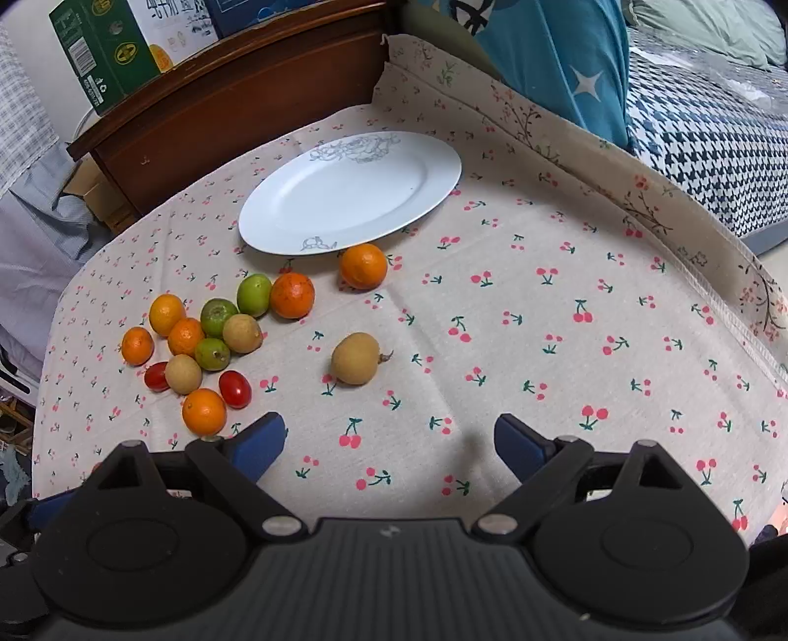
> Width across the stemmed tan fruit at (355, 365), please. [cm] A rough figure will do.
It measures about 3 cm.
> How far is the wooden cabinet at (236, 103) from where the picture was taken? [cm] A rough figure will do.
Its depth is about 38 cm.
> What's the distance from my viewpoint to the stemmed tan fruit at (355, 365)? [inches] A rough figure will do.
Somewhere near 8 in.
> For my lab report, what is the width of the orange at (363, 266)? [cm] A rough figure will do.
Something like 3 cm.
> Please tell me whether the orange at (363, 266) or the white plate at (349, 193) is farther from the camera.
The white plate is more distant.
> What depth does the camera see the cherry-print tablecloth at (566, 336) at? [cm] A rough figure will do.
Somewhere near 20 cm.
